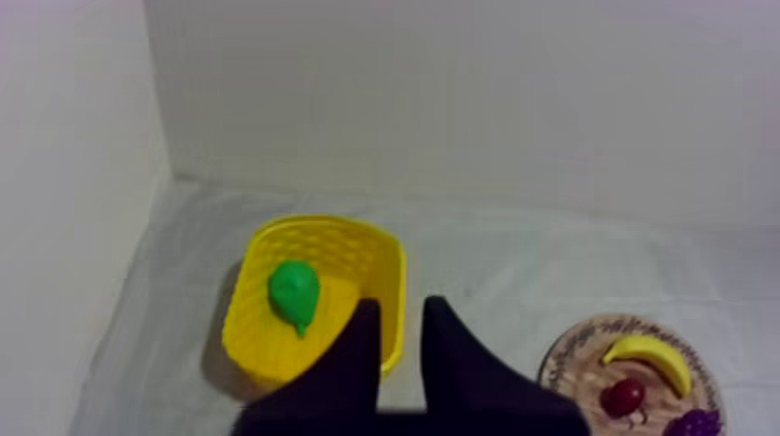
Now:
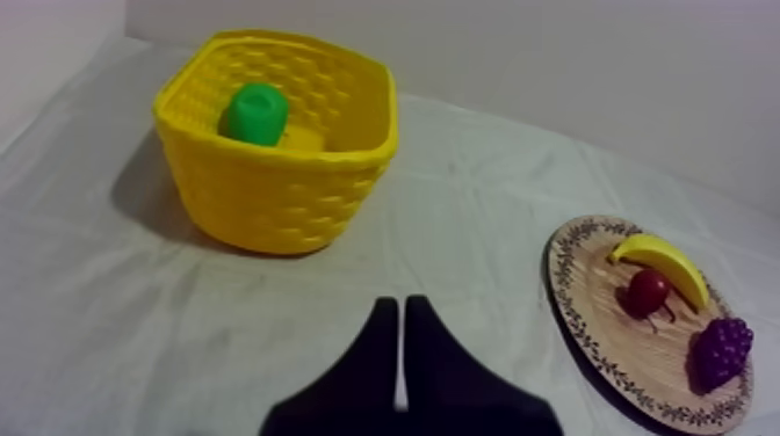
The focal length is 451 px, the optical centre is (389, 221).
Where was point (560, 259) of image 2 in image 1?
[551, 375]
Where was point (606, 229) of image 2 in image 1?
[604, 329]
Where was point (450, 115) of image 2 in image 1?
[472, 223]
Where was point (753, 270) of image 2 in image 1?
[762, 325]
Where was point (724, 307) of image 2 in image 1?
[711, 387]
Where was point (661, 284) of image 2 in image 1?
[635, 393]
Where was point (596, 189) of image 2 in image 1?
[604, 278]
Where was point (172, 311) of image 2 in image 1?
out of view
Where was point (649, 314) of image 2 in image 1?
[627, 414]
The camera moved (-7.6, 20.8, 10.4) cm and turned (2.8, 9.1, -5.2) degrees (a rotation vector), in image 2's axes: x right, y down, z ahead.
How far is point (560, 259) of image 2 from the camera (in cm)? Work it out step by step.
Match in image 1: (551, 375)
Lens distortion: too large to triangulate
Depth by eye ≈ 46.2 cm
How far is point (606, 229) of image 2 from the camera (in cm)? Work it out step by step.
Match in image 1: (604, 329)
Lens distortion: too large to triangulate
Depth by eye ≈ 54.1 cm
